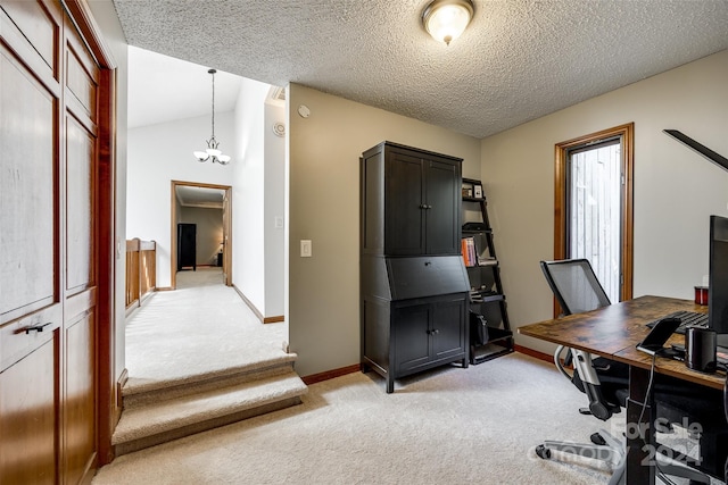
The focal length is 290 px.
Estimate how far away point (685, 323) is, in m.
1.420
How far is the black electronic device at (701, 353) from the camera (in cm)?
88.7
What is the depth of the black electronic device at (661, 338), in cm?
104.3
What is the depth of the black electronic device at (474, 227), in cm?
317.0
